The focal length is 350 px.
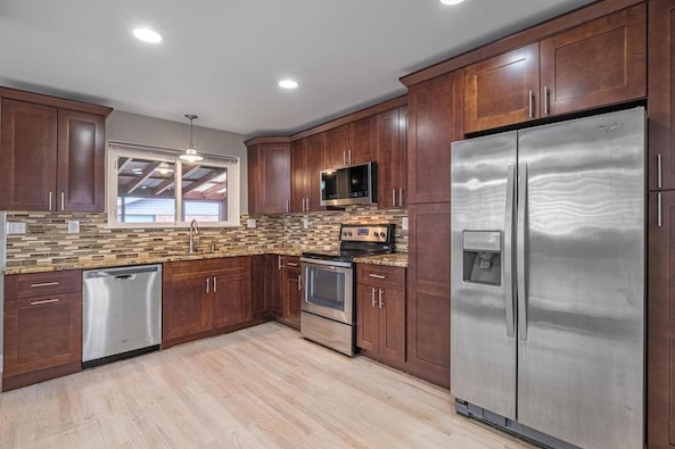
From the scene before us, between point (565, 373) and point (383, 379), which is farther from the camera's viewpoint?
point (383, 379)

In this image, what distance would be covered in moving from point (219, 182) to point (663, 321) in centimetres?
463

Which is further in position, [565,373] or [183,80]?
[183,80]

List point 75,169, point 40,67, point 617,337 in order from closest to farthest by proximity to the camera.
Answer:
point 617,337, point 40,67, point 75,169

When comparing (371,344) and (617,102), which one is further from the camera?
(371,344)

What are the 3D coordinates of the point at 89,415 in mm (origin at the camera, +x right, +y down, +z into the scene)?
(-1673, 1293, 2384)

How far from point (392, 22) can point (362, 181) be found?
1.67 metres

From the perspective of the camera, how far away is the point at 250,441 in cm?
207

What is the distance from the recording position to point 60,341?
9.99 feet

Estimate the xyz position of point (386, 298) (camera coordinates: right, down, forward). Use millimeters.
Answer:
(439, 659, 3066)

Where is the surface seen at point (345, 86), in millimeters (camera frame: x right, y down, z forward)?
(77, -1252, 3183)

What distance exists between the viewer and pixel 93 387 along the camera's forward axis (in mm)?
2824

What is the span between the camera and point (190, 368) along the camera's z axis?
10.3ft

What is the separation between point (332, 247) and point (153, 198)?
2225 mm

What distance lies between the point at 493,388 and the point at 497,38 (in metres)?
2.27

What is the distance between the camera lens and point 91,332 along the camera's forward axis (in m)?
3.20

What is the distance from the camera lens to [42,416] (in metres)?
2.39

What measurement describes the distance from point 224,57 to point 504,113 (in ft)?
6.61

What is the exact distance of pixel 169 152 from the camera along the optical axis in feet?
13.9

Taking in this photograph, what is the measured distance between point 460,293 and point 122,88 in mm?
3356

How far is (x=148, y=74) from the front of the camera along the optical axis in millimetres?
2902

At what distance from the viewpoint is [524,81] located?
2153 mm

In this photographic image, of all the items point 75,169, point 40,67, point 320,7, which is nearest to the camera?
point 320,7
